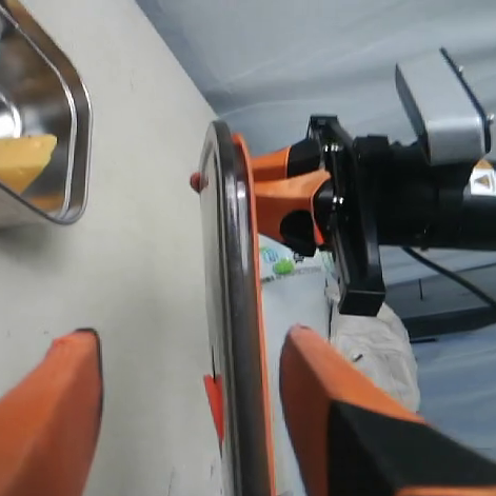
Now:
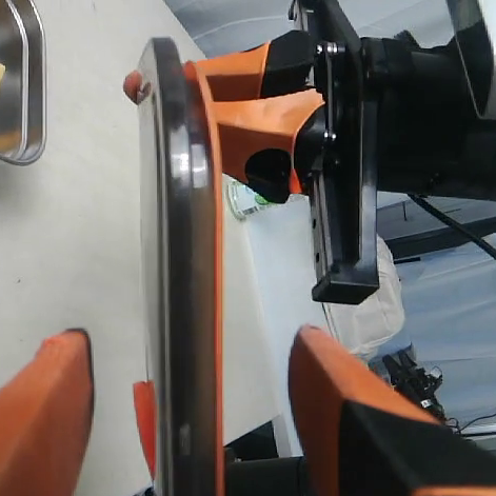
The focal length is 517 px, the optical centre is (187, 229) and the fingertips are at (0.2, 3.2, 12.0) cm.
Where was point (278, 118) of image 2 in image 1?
[299, 188]
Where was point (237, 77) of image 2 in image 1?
[269, 168]
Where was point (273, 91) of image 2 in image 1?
[294, 173]
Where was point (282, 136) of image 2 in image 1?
[303, 199]
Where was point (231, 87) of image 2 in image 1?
[265, 174]
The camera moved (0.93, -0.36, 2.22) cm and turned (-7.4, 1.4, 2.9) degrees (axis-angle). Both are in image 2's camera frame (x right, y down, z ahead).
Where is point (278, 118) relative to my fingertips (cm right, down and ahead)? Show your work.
Match in image 1: (299, 188)
Lens distortion: small
Corrected for the turn = (299, 188) rotated by (7.4, -1.4, -2.9) degrees = (284, 115)
Parallax in x = 284 - 278 = 6 px, too small to triangulate
Estimated depth ~ 21.7 cm
Right of the camera = (x - centre x) * depth / focal length = (278 - 187) * 21.7 / 517 = 3.8 cm
Down from the camera = (y - centre y) * depth / focal length = (118 - 229) * 21.7 / 517 = -4.7 cm
From the fingertips = (right, down, depth) - fingertips = (3.8, -4.7, 21.7) - (0.2, 3.2, 12.0) = (3.6, -7.9, 9.7) cm
Between the fingers? no
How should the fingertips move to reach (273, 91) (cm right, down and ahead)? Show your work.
Match in image 1: (294, 173)
Lens distortion: small, but there's too little parallax to triangulate reliably
Estimated depth ~ 24.1 cm
Right of the camera = (x - centre x) * depth / focal length = (273 - 187) * 24.1 / 517 = 4.0 cm
Down from the camera = (y - centre y) * depth / focal length = (91 - 229) * 24.1 / 517 = -6.4 cm
From the fingertips = (right, down, depth) - fingertips = (4.0, -6.4, 24.1) - (0.2, 3.2, 12.0) = (3.8, -9.6, 12.1) cm
Between the fingers? no
